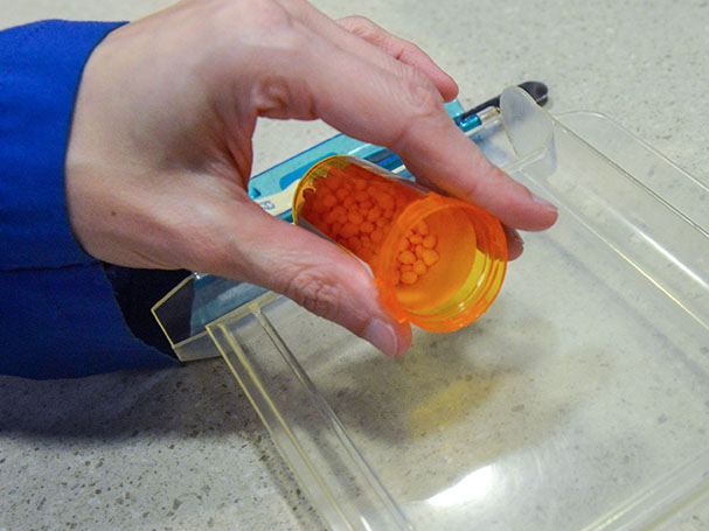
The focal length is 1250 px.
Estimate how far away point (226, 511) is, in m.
0.36
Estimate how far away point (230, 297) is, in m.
0.39
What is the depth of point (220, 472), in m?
0.37
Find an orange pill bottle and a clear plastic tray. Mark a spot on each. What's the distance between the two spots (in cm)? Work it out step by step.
Orange pill bottle: pixel (407, 240), depth ≈ 34.8 cm
Clear plastic tray: pixel (557, 386), depth ≈ 37.5 cm
Gap in the image plane ≈ 6.0 cm
Depth gap = 37.5 − 34.8 = 2.7 cm
Total distance = √(gap in the image plane² + depth gap²) = √(6.0² + 2.7²) = 6.6 cm
